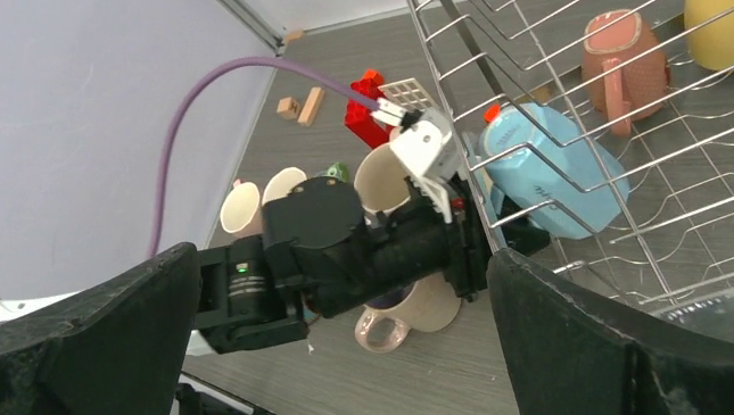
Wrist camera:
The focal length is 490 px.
For the spot at pixel (479,247) and the spot at pixel (570,28), which is farther from the camera?
The spot at pixel (570,28).
So how far away from us is the spot at pixel (35,329) in this picture, in m? Round it.
Approx. 0.08 meters.
Estimate the camera's range to the spot at pixel (389,232). Report lengths in m. Round it.
Approx. 0.38 meters.
quick check: the spot at pixel (118,42) or the spot at pixel (443,326) closer to cam?
The spot at pixel (443,326).
Taking 0.31 meters as the threshold, is the spot at pixel (478,399) beyond it from the camera?
Yep.
Say how far the spot at pixel (35,329) is from the spot at pixel (479,247). Report lengths in m. Round it.
Approx. 0.33 meters.
